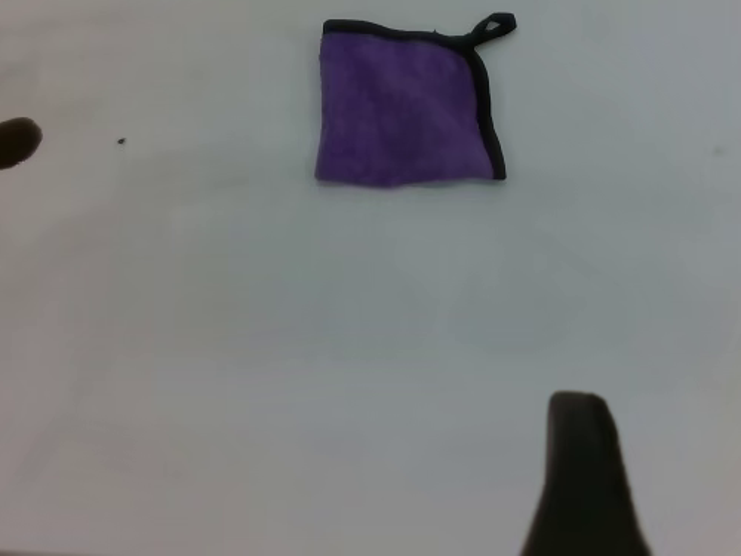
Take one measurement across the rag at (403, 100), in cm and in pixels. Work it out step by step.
Real size ≈ 10.7 cm
Endpoints: (322, 100), (489, 100)
Apparent size = 489 − 322 = 167 px
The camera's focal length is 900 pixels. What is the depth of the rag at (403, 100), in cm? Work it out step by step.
Distance = focal length × real size ÷ apparent size = 900 × 10.7 ÷ 167 = 57.7 cm
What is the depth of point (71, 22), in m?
0.61
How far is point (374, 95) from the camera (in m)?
0.57
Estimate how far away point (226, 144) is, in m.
0.56
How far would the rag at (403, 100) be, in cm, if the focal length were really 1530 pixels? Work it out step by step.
Distance = focal length × real size ÷ apparent size = 1530 × 10.7 ÷ 167 = 98.0 cm
